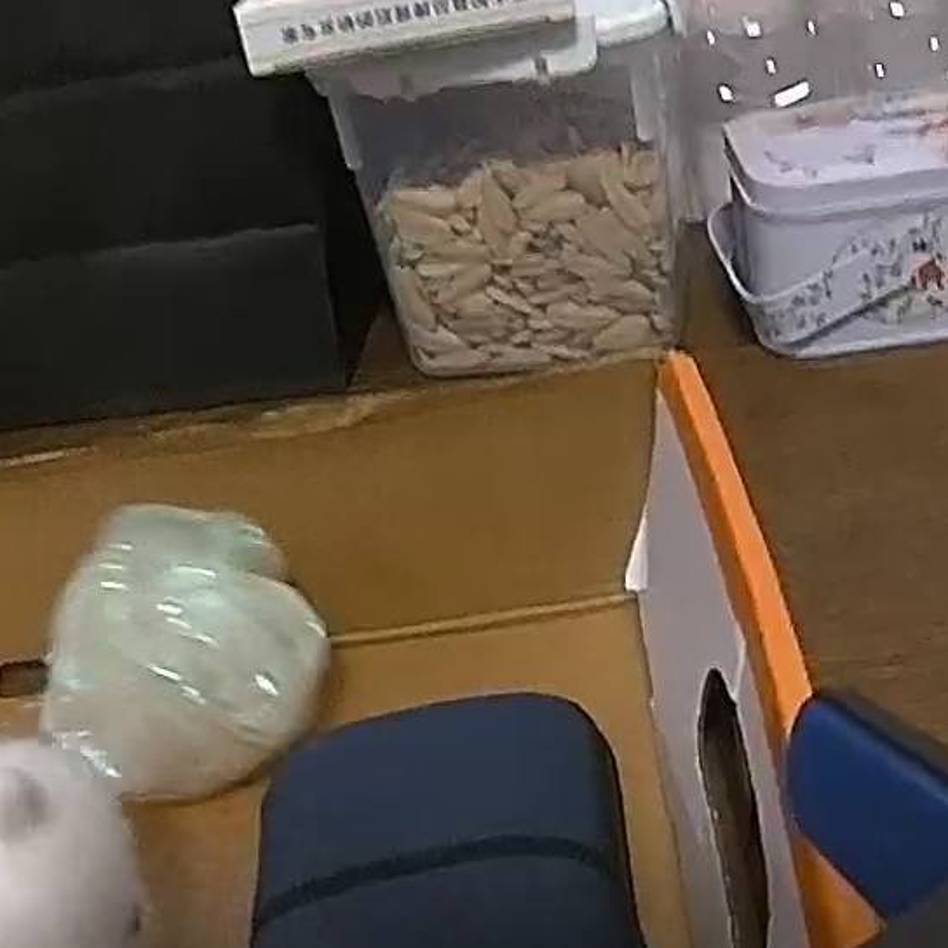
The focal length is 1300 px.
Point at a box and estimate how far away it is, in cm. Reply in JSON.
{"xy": [513, 166], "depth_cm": 40.9}
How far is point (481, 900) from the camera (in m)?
0.201
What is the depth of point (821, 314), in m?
0.403
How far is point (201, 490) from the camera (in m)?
0.313
